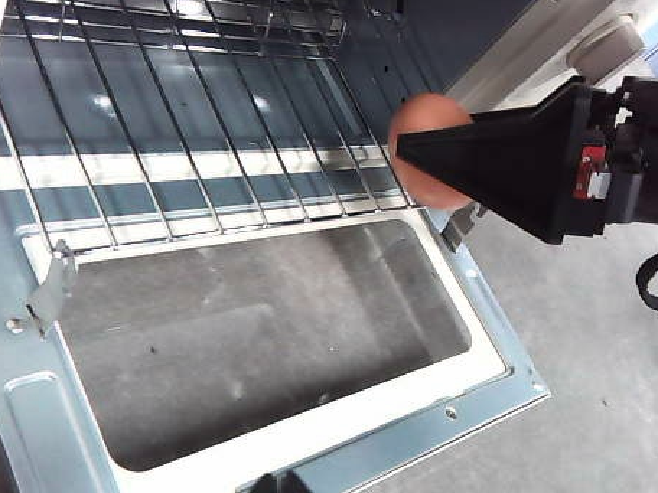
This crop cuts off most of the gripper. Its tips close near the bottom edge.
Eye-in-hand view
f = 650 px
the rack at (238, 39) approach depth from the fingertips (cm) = 34.8
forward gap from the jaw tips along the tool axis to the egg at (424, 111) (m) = 0.239
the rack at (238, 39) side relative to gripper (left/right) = left
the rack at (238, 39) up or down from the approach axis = up
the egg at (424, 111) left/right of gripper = right
